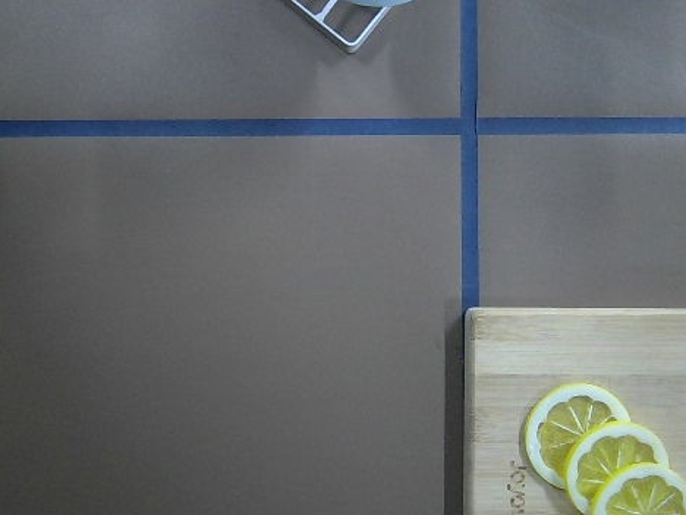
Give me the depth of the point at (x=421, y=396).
39.8 centimeters

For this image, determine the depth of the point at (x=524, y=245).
40.1 centimeters

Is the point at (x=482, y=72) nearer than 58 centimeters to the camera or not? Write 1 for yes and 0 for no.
1

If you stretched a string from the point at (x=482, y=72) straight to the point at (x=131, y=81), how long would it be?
20.6 centimeters

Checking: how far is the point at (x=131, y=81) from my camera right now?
39.5 centimeters

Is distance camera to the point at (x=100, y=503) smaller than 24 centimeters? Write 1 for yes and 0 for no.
0

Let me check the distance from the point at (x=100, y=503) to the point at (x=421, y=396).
19.6 centimeters

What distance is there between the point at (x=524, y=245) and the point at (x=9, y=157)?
30.5 centimeters

